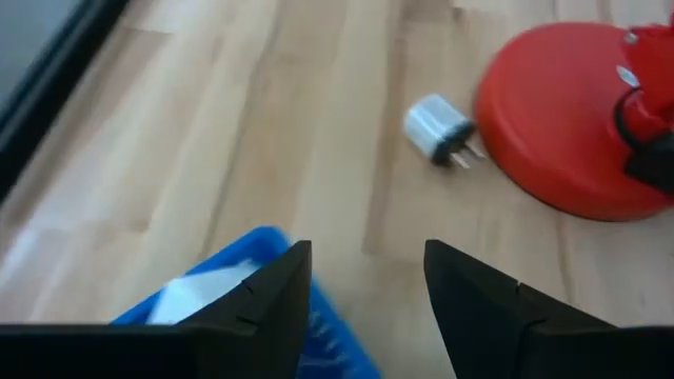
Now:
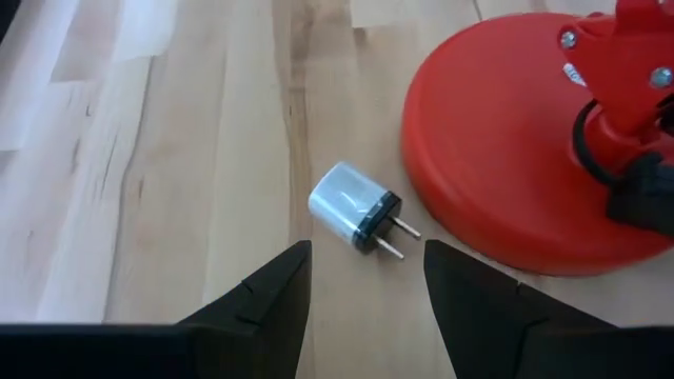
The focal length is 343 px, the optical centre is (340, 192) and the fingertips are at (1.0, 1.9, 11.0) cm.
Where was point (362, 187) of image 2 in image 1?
[447, 114]
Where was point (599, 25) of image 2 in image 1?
[655, 31]
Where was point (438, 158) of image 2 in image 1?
[507, 108]
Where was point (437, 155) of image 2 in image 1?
[506, 105]
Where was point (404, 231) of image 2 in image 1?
[471, 152]
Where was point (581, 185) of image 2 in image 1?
[612, 148]
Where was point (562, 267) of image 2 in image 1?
[582, 209]
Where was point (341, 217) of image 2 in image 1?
[428, 128]
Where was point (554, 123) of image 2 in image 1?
[601, 104]
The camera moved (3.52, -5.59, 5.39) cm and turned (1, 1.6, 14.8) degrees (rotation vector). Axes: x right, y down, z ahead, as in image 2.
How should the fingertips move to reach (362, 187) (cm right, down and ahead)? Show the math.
Match in image 1: (447, 114)
Lens distortion: small
Without the rotation = (447, 114) rotated by (-1, -1.6, -14.8) degrees = (414, 98)
Shift in y = 98 - 187 = -89 px
Pixels from centre = 98 - 192 = -94 px
Depth = (focal length · move down - pixels from centre · move ahead) / shift = (343 · (-5.59) - (-94) · 5.39) / (-89) = (-1917.37 - (-506.66)) / (-89) = -1410.71 / (-89) = 15.9 cm
Right of the camera = (x - centre x) · depth / focal length = (362 - 340) · 15.9 / 343 = 1.0 cm
Down from the camera = (y - centre y) · depth / focal length = (187 - 192) · 15.9 / 343 = -0.2 cm
Offset = (right, down, depth) - fingertips = (1.0, -0.2, 15.9) - (1.0, 1.9, 11.0) = (0.0, -2.1, 4.9) cm
Would closing now pinch that exact spot? no
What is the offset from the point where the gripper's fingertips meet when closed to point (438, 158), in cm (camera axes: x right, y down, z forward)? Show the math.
Match in image 1: (507, 108)
Lens distortion: small
Without the rotation = (507, 108) rotated by (-1, -1.6, -14.8) degrees = (469, 77)
Shift in y = 77 - 158 = -81 px
Pixels from centre = 77 - 192 = -115 px
Depth = (focal length · move down - pixels from centre · move ahead) / shift = (343 · (-5.59) - (-115) · 5.39) / (-81) = (-1917.37 - (-619.85)) / (-81) = -1297.52 / (-81) = 16.0 cm
Right of the camera = (x - centre x) · depth / focal length = (438 - 340) · 16.0 / 343 = 4.6 cm
Down from the camera = (y - centre y) · depth / focal length = (158 - 192) · 16.0 / 343 = -1.6 cm
Offset = (right, down, depth) - fingertips = (4.6, -1.6, 16.0) - (1.0, 1.9, 11.0) = (3.6, -3.5, 5.0) cm
Would closing now pinch that exact spot? no
